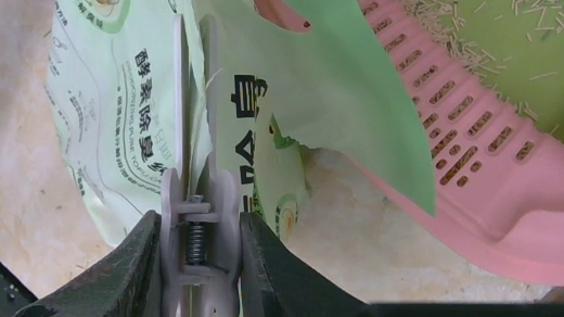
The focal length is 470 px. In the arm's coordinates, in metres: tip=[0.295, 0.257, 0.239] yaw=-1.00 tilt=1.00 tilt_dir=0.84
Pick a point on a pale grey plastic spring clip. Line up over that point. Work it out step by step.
Pale grey plastic spring clip: pixel (194, 218)
Where the gripper would land: (208, 220)
Offset right in the image ~ 0.003 m
Offset up in the image ~ 0.001 m
Image right, in the arm's axes = (cos(yaw), sin(yaw)) = (cos(-1.00), sin(-1.00)) = (0.540, -0.841)
Image up, in the arm's axes = (-sin(yaw), cos(yaw)) = (0.841, 0.540)
Move = offset right * image right + offset up * image up = 0.003 * (0.540, -0.841) + 0.001 * (0.841, 0.540) = (0.002, -0.002) m
New position = tip + move = (0.295, 0.257) + (0.002, -0.002) = (0.297, 0.255) m
Distance to move = sqrt(0.002**2 + (-0.002)**2) = 0.003 m
Lined up already (within 0.02 m)? 0.003 < 0.02, so yes
